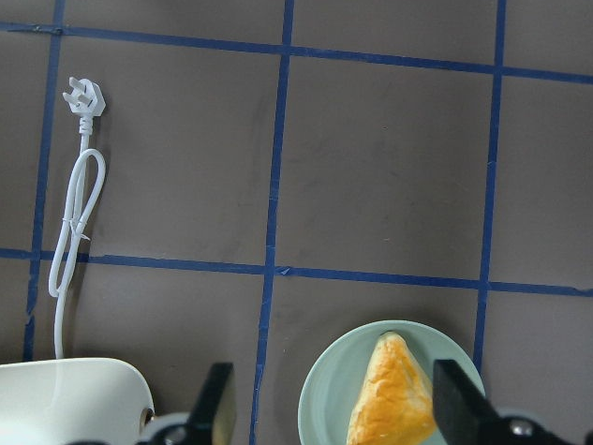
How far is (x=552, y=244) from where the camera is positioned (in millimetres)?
480

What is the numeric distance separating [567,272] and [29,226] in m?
0.59

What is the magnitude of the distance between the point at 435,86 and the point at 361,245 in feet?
0.64

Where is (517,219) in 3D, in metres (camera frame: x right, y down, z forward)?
(0.247, -0.003, 0.479)

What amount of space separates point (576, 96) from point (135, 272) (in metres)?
0.53

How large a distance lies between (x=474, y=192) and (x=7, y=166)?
503 mm

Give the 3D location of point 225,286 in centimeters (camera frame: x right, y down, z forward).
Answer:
(-7.6, 6.8, 46.7)

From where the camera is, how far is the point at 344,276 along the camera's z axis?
47.2 cm

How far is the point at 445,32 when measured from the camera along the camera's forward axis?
0.47 metres

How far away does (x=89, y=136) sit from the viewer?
46.1 cm

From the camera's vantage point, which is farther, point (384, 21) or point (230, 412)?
point (384, 21)

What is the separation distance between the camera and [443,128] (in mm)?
475

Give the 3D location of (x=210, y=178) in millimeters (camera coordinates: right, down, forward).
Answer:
(-92, -47, 466)

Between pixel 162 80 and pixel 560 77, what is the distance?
0.44m

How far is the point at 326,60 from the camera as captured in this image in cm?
47.0

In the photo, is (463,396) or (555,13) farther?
(555,13)

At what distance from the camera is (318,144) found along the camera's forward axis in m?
0.47

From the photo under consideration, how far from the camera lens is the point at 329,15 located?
47.0cm

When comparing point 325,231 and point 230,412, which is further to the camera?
point 325,231

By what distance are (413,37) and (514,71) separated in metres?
0.12

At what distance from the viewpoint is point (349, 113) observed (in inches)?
18.55
